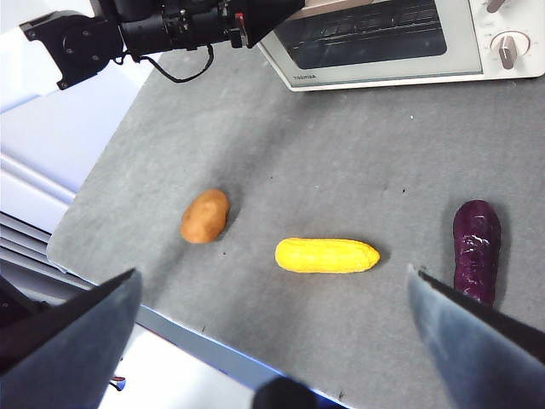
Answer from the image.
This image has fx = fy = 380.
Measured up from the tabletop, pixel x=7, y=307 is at 7 in.
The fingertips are 12 in off the tabletop.
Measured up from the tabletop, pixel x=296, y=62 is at 3 in.
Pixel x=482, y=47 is 3 in above the tabletop.
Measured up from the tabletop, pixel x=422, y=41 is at 4 in.
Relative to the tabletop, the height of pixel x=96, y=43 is 12 in.
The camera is 17 in above the tabletop.
